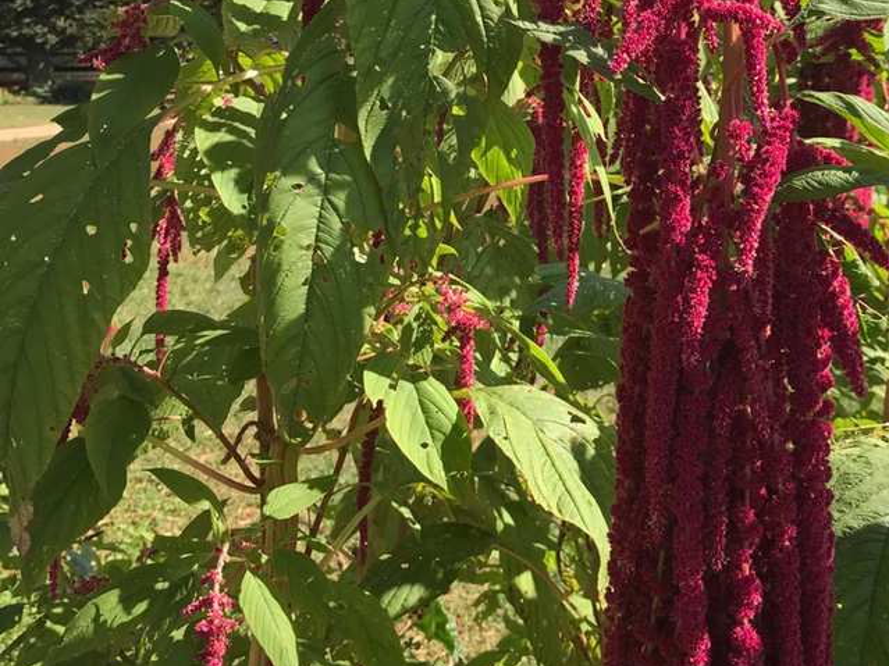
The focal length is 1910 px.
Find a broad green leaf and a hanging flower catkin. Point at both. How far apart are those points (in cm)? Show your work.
Broad green leaf: pixel (315, 232), depth ≈ 86.9 cm
Hanging flower catkin: pixel (713, 508), depth ≈ 79.7 cm
Offset across the image ≈ 21.2 cm
Depth offset = 86.9 − 79.7 = 7.2 cm
Straight-line distance = √(offset across the image² + depth offset²) = √(21.2² + 7.2²) = 22.4 cm
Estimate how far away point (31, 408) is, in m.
0.914
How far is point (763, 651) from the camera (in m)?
0.817
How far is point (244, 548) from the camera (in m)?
1.048
